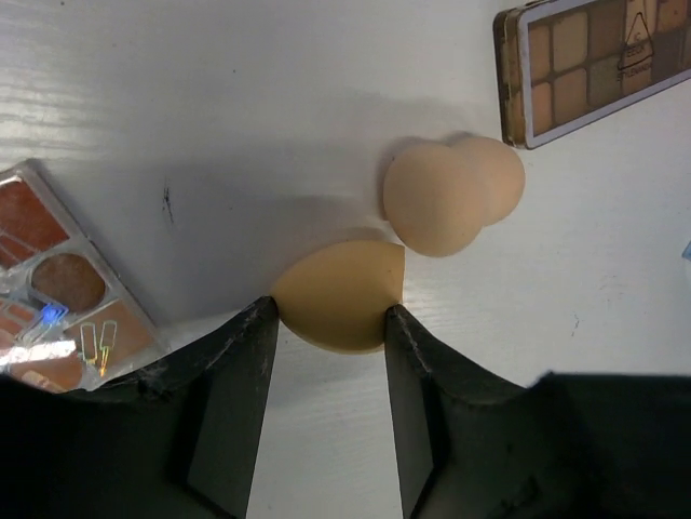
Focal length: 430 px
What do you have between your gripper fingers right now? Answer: A tan makeup sponge
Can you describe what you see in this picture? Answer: Black gripper fingers are around a tan makeup sponge on a white surface, with a paler sponge nearby and makeup palettes at the left and upper right.
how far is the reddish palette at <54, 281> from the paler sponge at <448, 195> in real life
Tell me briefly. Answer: I get 120 millimetres.
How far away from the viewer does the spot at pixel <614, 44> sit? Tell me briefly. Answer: Looks like 180 millimetres.
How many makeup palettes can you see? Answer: There are two makeup palettes in view.
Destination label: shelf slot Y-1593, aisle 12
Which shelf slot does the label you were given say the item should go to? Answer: Y-1593
